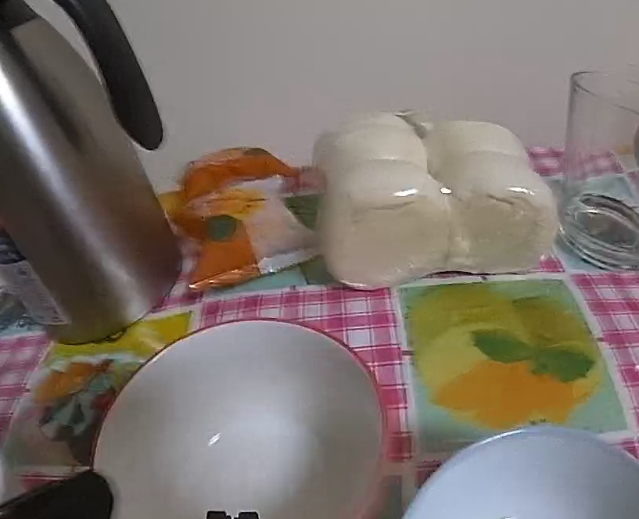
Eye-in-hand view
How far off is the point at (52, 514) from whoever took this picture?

Roughly 0.098m.

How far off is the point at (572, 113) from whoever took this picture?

Roughly 0.273m.

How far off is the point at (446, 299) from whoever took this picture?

Roughly 0.277m.

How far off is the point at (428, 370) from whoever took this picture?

Roughly 0.240m.

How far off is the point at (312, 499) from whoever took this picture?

Roughly 0.164m.

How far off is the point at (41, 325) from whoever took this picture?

Roughly 0.298m.

